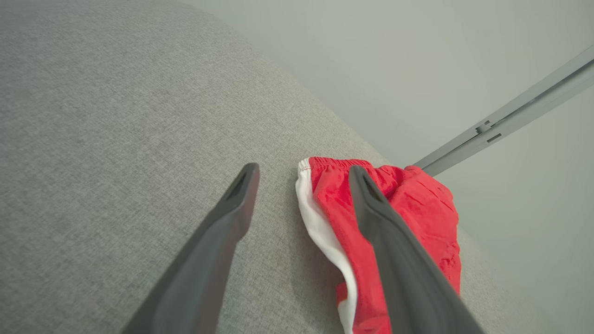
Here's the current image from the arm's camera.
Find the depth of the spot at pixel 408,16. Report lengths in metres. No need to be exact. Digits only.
0.49
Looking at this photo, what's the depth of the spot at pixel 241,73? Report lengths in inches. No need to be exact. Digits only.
10
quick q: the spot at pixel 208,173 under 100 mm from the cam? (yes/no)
No.
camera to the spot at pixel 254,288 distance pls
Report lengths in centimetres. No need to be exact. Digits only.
14
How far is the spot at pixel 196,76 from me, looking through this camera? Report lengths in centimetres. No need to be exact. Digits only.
22
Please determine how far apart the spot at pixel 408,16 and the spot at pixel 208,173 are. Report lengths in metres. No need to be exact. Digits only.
0.56
